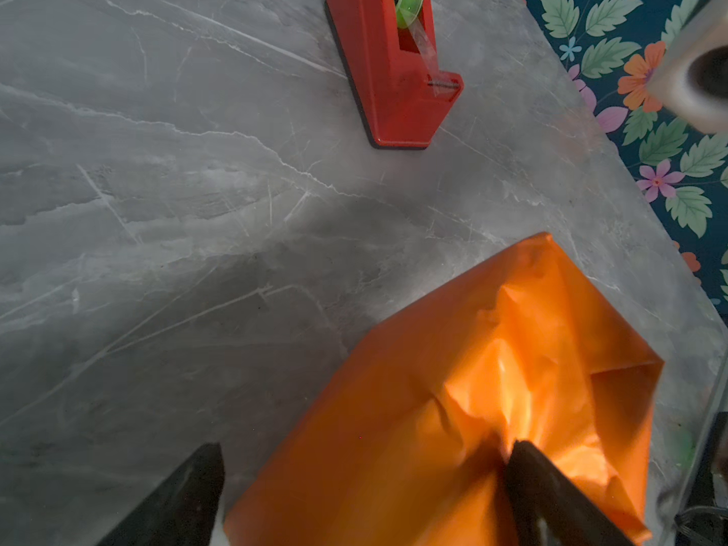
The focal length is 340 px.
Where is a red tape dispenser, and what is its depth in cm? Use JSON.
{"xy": [378, 3], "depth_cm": 23.6}
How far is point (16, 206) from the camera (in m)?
0.163
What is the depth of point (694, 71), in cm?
10.6
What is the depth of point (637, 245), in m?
0.452
